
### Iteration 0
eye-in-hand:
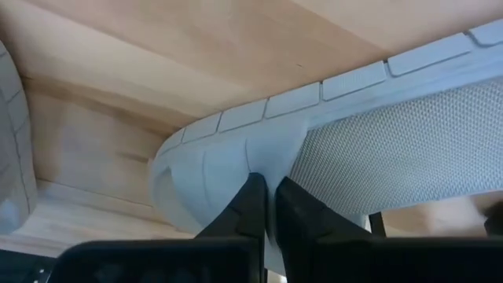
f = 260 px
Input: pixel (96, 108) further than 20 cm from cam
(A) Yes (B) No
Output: B

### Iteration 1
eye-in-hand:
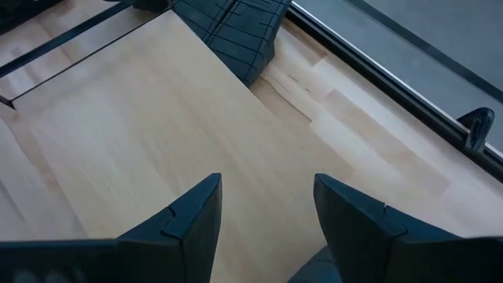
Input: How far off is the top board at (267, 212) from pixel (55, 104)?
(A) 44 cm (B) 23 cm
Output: B
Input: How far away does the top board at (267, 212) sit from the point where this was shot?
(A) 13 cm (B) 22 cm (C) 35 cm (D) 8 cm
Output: B
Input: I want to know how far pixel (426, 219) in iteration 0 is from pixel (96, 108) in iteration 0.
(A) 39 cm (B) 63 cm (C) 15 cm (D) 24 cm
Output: D
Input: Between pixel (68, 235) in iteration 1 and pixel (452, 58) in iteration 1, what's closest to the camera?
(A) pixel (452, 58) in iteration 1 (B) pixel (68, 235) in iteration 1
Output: B
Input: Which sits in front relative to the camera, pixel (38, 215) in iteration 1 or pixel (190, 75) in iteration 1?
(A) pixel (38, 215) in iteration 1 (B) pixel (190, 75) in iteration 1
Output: B
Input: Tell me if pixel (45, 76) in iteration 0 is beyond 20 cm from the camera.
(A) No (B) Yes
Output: A
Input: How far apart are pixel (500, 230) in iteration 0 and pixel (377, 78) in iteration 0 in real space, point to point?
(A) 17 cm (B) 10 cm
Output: A
